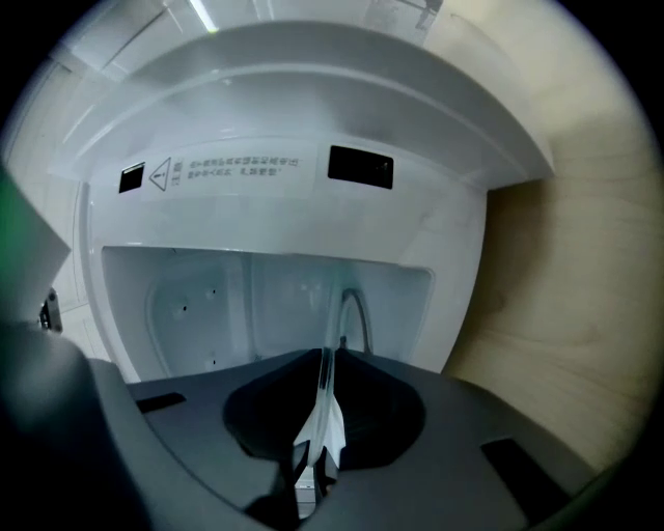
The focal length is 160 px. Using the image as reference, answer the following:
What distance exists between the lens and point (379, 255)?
0.210ft

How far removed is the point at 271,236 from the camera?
57mm

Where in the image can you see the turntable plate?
(339, 312)

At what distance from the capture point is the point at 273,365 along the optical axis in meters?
0.071

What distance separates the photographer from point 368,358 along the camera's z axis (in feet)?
0.266

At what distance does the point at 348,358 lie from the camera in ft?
0.279

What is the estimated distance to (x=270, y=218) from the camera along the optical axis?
0.180 ft

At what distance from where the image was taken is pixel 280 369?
6.9cm
